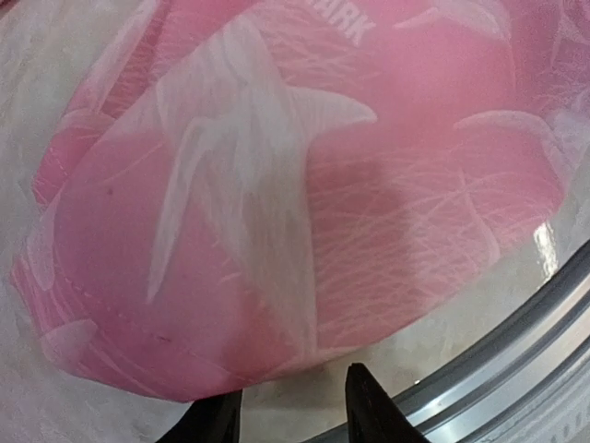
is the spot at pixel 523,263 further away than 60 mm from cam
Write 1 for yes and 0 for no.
1
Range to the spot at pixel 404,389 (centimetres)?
Approx. 11 cm.
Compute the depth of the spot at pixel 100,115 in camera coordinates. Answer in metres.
Approx. 0.09 m.
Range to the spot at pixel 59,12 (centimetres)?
Approx. 9 cm.
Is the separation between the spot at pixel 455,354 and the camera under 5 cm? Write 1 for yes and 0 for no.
0
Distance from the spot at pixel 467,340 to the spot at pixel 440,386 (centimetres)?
Approx. 2 cm.
